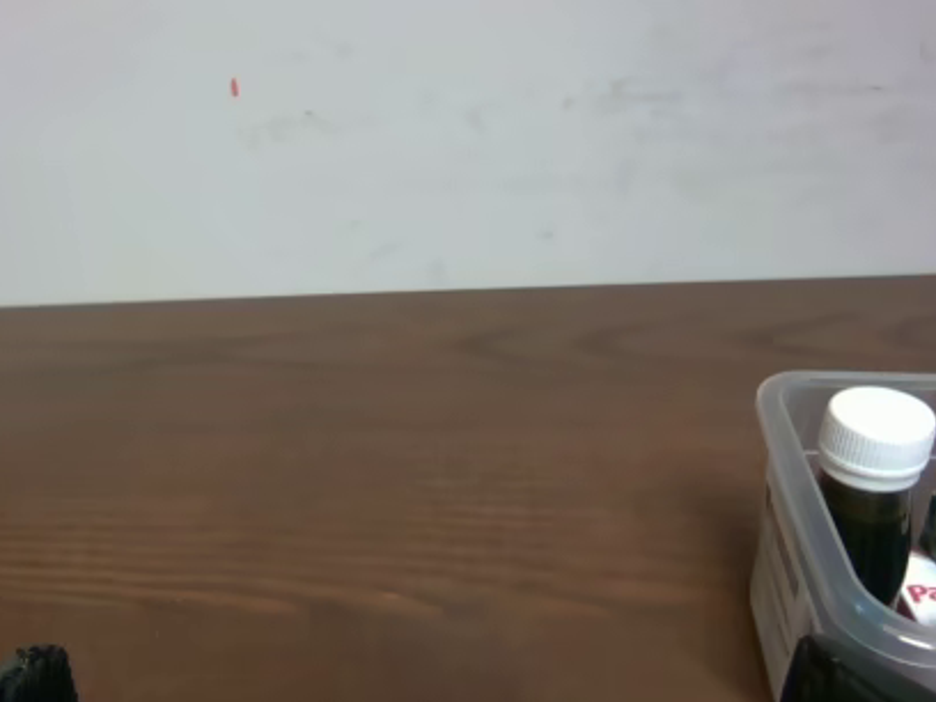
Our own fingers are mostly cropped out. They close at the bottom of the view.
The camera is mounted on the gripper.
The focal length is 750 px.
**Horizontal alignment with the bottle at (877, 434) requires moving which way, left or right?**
Right

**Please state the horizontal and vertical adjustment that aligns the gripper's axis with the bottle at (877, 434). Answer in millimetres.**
Right 136 mm, then down 28 mm

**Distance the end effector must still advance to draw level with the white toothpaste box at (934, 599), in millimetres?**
132 mm

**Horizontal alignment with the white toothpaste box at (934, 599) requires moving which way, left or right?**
Right

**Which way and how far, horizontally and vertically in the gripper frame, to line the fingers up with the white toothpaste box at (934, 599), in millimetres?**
Right 182 mm, then down 98 mm

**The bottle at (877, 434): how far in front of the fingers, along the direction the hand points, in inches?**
4.8 in

